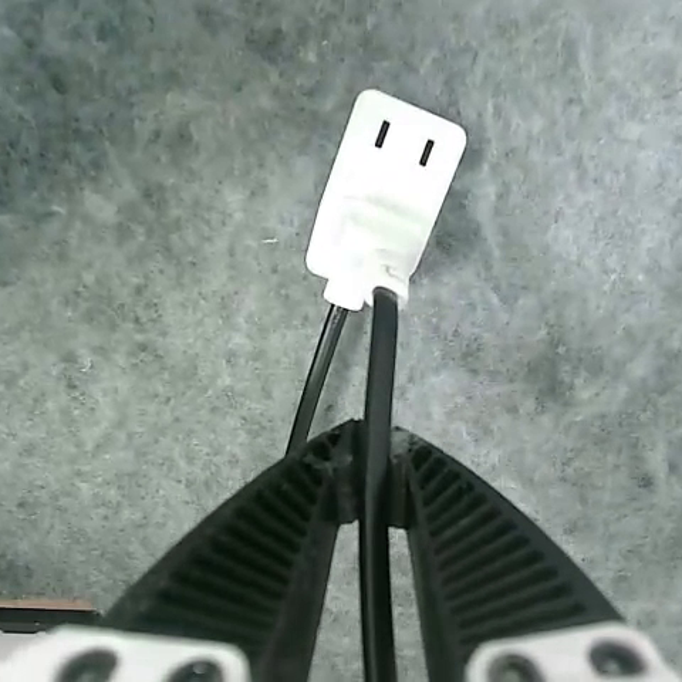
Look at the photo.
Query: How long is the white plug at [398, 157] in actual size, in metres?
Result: roughly 0.056 m
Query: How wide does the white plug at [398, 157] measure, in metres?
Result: roughly 0.031 m
